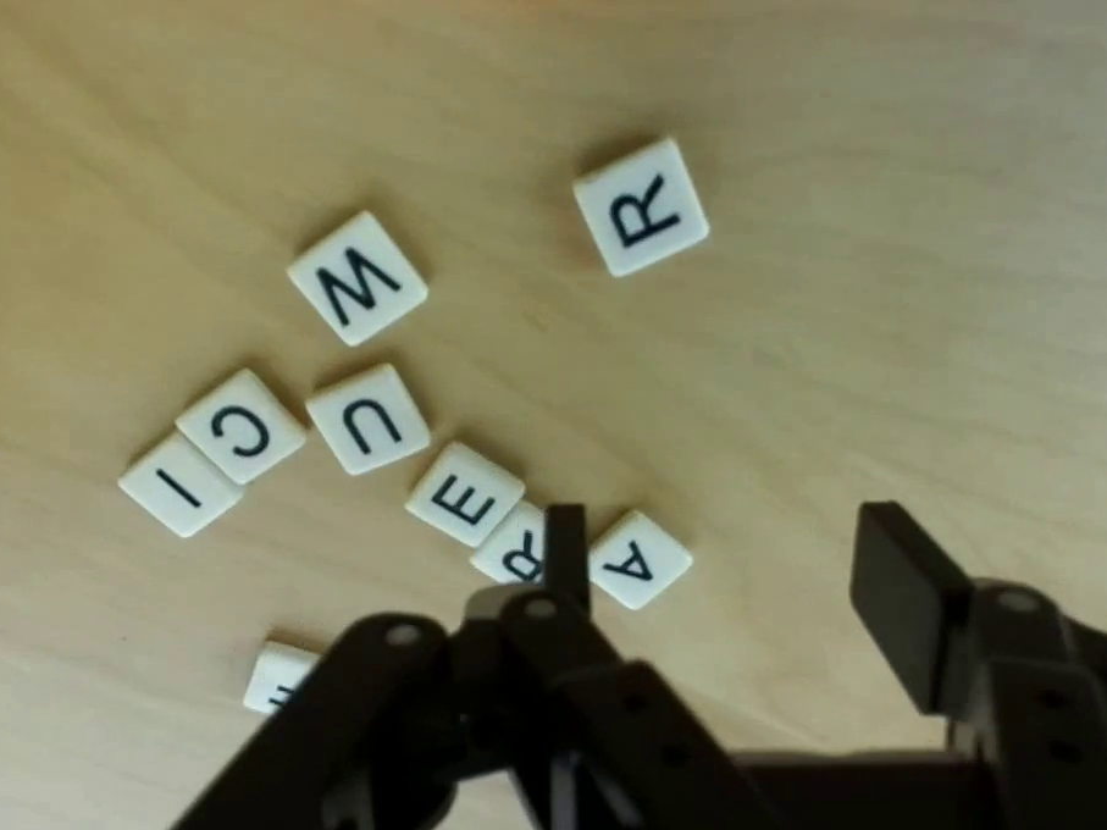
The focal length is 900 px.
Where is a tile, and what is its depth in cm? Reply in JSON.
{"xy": [638, 559], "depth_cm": 19.3}
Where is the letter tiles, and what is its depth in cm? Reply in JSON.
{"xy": [369, 419], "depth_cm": 17.4}
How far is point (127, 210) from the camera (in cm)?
15.8
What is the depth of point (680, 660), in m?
0.21
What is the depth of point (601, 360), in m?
0.17
